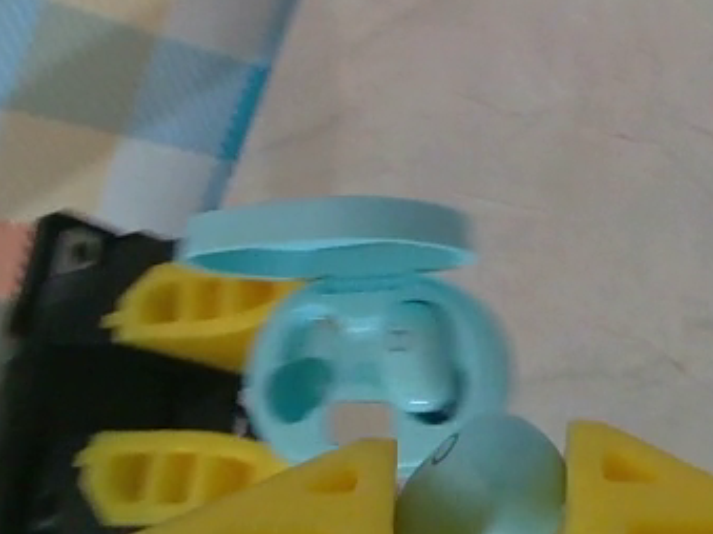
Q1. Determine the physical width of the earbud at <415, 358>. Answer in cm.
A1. Approximately 1.4 centimeters

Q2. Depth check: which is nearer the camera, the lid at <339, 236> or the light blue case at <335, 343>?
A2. The lid

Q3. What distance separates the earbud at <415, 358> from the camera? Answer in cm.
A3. Approximately 15.9 centimeters

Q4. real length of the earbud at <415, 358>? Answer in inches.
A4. Approximately 0.8 inches

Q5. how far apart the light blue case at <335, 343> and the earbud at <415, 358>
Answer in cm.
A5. Approximately 2.6 centimeters

